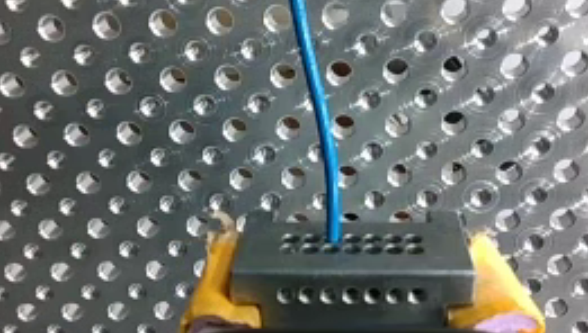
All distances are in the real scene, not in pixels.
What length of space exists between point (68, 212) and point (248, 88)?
3.68 inches

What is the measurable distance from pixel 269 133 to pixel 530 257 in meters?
0.112

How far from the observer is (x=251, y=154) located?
0.256m

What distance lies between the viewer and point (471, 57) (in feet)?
0.755

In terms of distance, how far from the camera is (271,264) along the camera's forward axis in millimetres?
117

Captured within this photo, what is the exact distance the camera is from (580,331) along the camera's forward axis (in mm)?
271

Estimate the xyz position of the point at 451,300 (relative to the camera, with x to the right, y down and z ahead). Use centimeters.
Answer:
(2.7, 2.3, 11.3)

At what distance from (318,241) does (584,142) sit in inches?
6.02

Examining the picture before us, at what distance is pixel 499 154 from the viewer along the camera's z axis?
0.243 meters

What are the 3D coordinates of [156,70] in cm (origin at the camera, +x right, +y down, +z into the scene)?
(-4.9, -3.4, 24.7)

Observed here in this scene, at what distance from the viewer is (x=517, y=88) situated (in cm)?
23.2

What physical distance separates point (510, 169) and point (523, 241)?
3.1 cm

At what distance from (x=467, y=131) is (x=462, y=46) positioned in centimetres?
3.1

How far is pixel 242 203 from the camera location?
265mm

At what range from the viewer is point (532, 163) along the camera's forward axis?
9.55 inches

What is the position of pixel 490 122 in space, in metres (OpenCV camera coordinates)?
(0.070, -0.016, 0.238)

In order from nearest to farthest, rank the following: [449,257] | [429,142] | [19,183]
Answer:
1. [449,257]
2. [429,142]
3. [19,183]

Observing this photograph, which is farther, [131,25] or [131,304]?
[131,304]

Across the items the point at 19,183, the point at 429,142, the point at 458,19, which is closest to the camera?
the point at 458,19

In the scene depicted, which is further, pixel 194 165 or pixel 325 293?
pixel 194 165

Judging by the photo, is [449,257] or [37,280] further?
[37,280]

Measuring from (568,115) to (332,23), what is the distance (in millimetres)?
90

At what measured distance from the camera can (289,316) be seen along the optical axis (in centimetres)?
11.6
